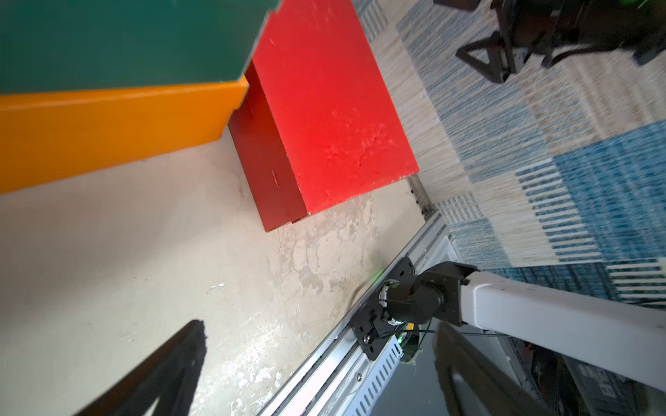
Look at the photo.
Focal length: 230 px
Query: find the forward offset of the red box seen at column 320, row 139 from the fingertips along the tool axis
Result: 221 mm.
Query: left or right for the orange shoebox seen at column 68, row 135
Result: I'd say left.
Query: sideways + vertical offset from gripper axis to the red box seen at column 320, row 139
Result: To center the red box seen at column 320, row 139 on the tool axis, the gripper moves 2 mm to the left and 24 mm up.
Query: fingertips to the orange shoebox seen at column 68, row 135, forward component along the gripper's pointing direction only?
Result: Looks like 123 mm.
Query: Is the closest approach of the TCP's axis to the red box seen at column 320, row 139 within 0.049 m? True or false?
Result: true
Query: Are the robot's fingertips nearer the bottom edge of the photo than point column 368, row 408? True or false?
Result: False.
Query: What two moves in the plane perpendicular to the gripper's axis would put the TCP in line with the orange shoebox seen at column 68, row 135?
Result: Move the gripper 199 mm to the left and 49 mm up.
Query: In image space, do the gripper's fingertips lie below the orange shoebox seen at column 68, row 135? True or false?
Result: True.
